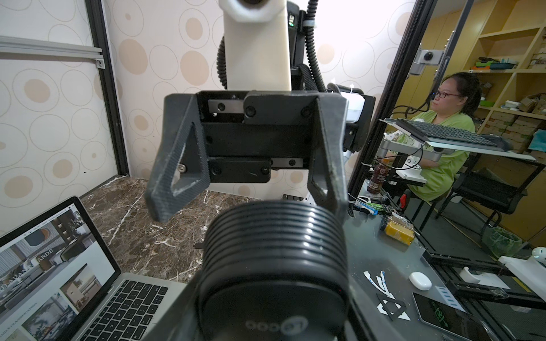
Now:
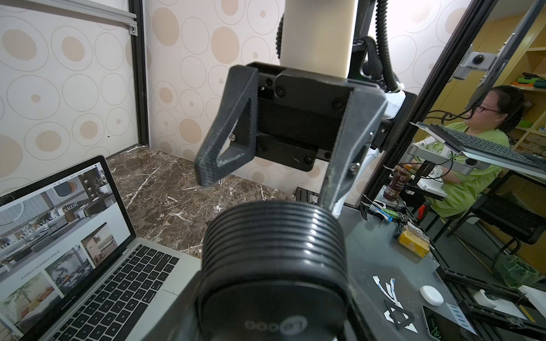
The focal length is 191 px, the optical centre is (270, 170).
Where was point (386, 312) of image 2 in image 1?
[379, 305]
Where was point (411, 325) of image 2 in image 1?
[404, 313]
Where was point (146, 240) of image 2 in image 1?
[133, 274]
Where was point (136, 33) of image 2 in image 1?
[103, 66]
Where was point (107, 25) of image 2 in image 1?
[71, 63]
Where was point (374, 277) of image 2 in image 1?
[365, 272]
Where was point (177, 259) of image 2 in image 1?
[166, 289]
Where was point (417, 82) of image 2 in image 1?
[379, 82]
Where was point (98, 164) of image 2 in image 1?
[72, 205]
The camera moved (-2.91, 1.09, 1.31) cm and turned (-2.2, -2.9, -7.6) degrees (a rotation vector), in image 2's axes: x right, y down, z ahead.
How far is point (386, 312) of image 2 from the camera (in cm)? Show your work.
Match in image 1: (379, 305)
Lens distortion: small, but non-square pixels can throw off triangulation
Estimated depth ≈ 47.5 cm
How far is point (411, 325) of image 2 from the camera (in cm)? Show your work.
Match in image 1: (404, 313)
Lens distortion: small, but non-square pixels can throw off triangulation
Estimated depth ≈ 46.4 cm
